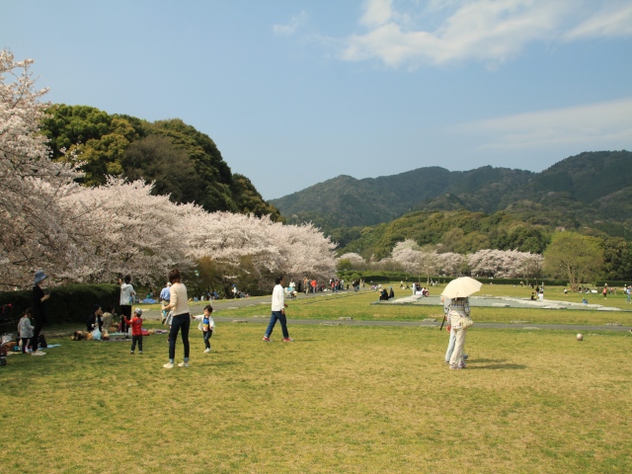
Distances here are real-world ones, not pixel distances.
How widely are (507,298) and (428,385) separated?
35.8 meters

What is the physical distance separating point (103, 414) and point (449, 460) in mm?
4193

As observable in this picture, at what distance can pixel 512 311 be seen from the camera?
1109 inches

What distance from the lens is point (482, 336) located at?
16.7m

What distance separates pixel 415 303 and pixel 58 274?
21.3 metres

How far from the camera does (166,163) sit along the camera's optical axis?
180 ft

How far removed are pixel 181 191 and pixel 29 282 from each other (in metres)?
40.0

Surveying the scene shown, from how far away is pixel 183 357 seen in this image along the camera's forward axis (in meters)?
11.5

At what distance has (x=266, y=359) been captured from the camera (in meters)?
11.4

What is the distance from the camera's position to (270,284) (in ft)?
166

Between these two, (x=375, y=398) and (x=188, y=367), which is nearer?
(x=375, y=398)

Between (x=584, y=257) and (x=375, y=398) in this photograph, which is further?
(x=584, y=257)

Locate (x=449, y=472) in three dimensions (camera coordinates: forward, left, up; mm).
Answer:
(5164, -1215, -2138)

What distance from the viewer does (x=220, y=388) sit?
858 centimetres

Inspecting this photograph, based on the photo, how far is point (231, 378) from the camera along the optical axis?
9383 mm

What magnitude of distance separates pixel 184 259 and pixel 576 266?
47273 mm

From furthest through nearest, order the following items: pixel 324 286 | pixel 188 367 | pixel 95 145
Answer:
pixel 324 286 → pixel 95 145 → pixel 188 367

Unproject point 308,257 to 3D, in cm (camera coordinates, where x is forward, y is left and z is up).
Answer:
(5991, 78, -213)

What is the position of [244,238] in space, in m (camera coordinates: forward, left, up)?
(46.66, 5.87, -0.12)

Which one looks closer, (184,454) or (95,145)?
(184,454)

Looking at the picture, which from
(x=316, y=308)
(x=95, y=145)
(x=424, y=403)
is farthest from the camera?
(x=95, y=145)

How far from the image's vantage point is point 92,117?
170ft

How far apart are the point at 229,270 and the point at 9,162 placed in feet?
98.8
